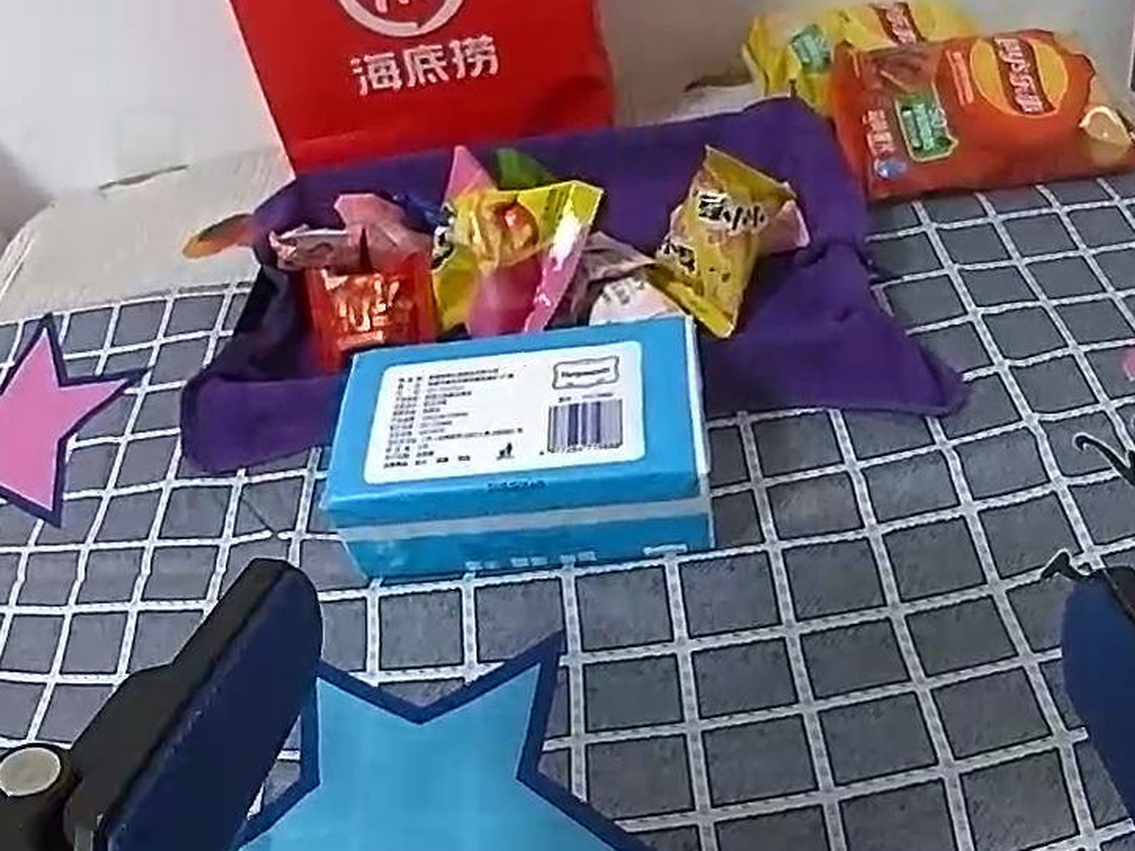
<question>The blue box near (x=565, y=444) wider than 40 millimeters? Answer yes or no.</question>
<answer>Yes.</answer>
<question>So to get the blue box near (x=565, y=444) to the orange chip bag near (x=1018, y=104), are we moving it closer to the camera or farther from the camera?</question>
<answer>Farther.</answer>
<question>Could you check if the purple cloth near (x=809, y=337) is to the left or right of the orange chip bag near (x=1018, y=104) in this image?</question>
<answer>Left.</answer>
<question>Measured against the blue box near (x=565, y=444), does the orange chip bag near (x=1018, y=104) sit left or right in the frame?</question>
<answer>Right.</answer>
<question>With the orange chip bag near (x=1018, y=104) as the fixed target, is the blue box near (x=565, y=444) moved down or up in the image?</question>
<answer>Up.</answer>
<question>Image-space vertical direction needed to move the orange chip bag near (x=1018, y=104) onto the purple cloth near (x=809, y=337): up or down?</question>
<answer>Down.</answer>
